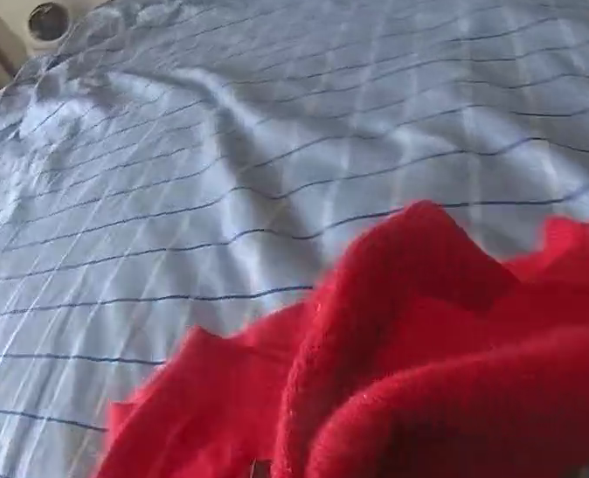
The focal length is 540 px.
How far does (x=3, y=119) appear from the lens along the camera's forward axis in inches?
39.50

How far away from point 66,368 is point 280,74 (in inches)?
14.77

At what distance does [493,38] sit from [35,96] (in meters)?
0.849

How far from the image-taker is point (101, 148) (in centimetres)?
65.9

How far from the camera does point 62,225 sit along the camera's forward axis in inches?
21.59

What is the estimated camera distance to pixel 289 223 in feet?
1.200

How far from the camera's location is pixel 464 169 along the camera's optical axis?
325mm

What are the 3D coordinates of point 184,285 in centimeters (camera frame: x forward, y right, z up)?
(37.2, -7.7, -3.1)

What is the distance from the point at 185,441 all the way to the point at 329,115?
300 mm

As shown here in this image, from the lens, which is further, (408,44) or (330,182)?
(408,44)

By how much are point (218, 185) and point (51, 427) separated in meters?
0.233

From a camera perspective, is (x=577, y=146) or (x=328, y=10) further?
(x=328, y=10)

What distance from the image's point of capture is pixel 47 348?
39.1 cm

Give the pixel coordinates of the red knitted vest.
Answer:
[405,368]

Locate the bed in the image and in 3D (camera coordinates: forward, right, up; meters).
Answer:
(204, 106), at (0.599, -0.102, 0.154)

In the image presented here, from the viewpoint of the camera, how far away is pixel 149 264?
40.9 cm

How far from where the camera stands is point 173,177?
50.3 cm

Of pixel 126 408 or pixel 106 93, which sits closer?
pixel 126 408

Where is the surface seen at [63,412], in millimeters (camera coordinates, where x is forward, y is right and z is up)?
(333, -161, -115)
